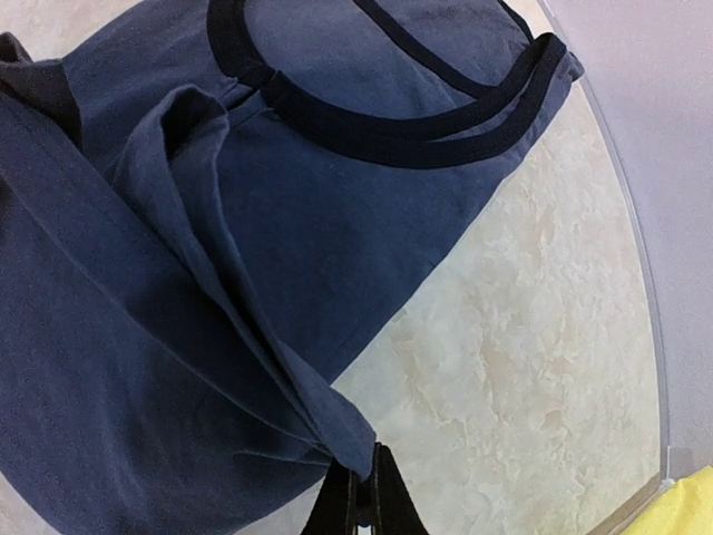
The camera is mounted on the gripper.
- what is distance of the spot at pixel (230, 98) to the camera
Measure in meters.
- 0.172 meters.
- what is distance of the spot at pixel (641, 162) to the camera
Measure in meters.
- 0.277 meters.
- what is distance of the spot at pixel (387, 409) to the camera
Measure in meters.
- 0.188 meters.
